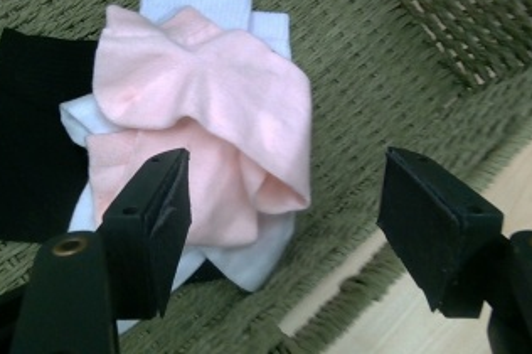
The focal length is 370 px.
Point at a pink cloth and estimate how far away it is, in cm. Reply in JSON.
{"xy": [194, 86], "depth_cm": 18.8}
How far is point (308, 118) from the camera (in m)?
0.211
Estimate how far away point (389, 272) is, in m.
0.130
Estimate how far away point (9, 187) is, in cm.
19.3
